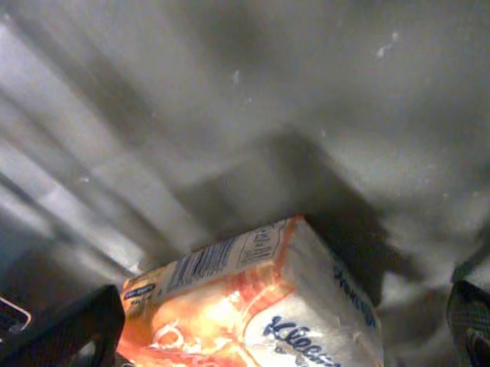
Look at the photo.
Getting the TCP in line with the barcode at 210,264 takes nineteen millimetres to the left and fifteen millimetres up.
